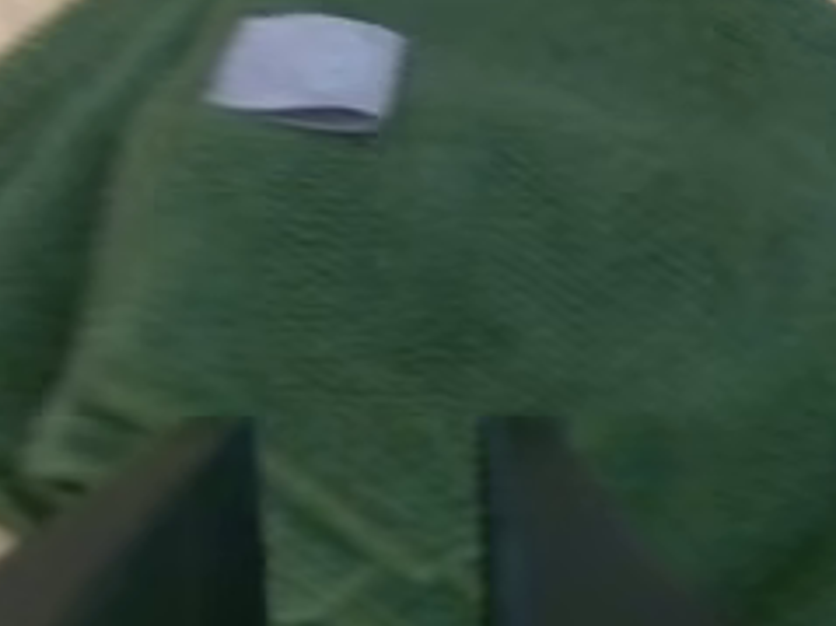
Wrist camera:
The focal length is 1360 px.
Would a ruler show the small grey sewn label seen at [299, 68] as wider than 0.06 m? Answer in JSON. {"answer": false}
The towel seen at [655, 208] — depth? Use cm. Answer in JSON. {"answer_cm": 25.7}
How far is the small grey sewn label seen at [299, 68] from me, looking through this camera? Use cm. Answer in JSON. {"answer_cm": 24.6}
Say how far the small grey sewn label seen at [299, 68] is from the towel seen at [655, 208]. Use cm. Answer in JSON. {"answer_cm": 7.1}
